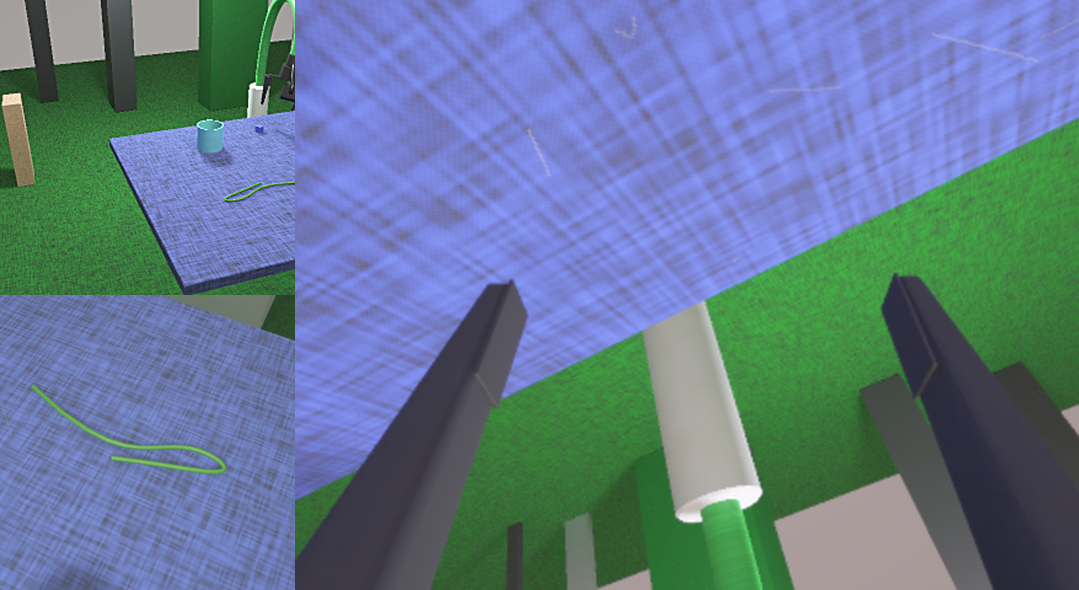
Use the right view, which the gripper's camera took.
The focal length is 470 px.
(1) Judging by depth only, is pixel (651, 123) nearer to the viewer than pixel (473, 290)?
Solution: Yes.
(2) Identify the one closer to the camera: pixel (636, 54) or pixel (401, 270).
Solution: Pixel (636, 54).
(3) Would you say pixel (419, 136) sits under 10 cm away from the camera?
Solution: No.
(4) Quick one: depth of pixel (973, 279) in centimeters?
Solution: 162.9 cm.
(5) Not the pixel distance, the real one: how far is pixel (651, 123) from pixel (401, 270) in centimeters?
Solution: 11.3 cm.
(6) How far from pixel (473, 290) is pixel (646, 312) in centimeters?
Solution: 8.0 cm.
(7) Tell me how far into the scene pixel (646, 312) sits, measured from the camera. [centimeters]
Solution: 24.2 cm.
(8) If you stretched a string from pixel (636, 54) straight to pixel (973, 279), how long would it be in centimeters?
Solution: 181.7 cm.
